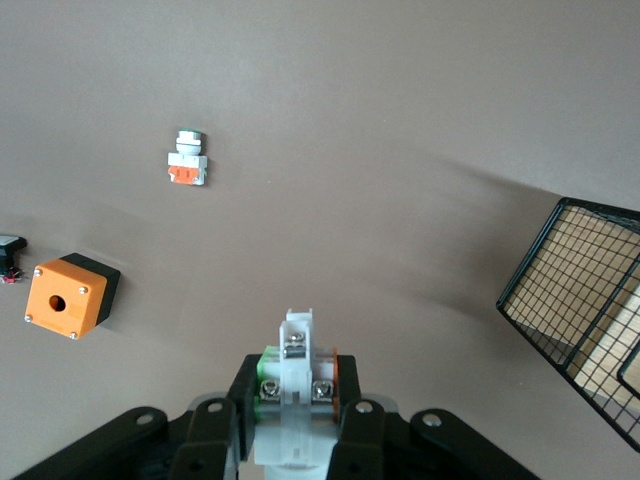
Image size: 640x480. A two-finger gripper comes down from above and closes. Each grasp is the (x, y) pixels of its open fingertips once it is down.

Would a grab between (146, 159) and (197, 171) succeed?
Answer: No

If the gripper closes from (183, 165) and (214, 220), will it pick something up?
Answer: No

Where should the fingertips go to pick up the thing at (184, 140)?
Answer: [[176, 130], [207, 188]]

